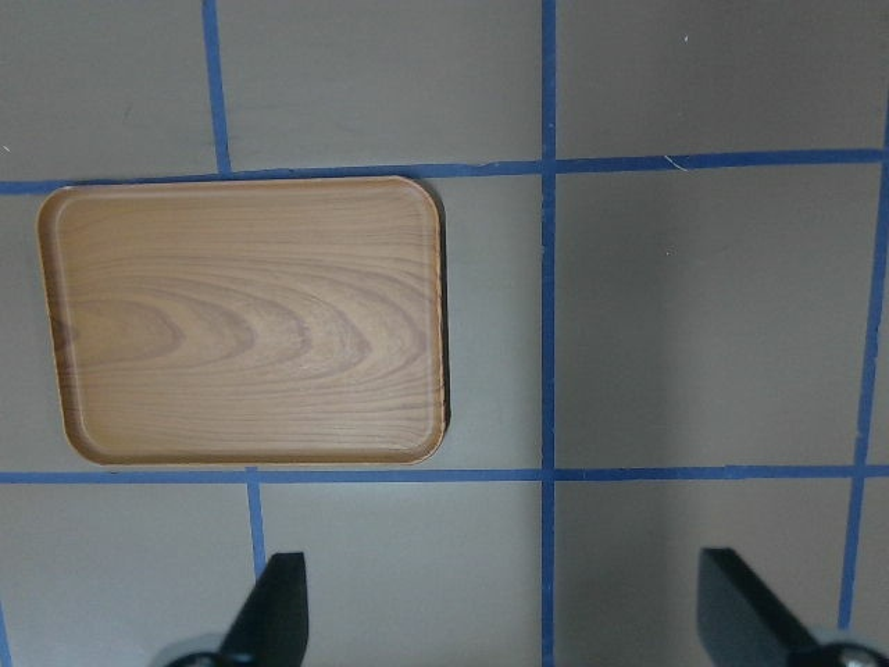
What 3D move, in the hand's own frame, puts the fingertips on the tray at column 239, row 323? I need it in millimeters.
Left 179 mm, up 28 mm, forward 350 mm.
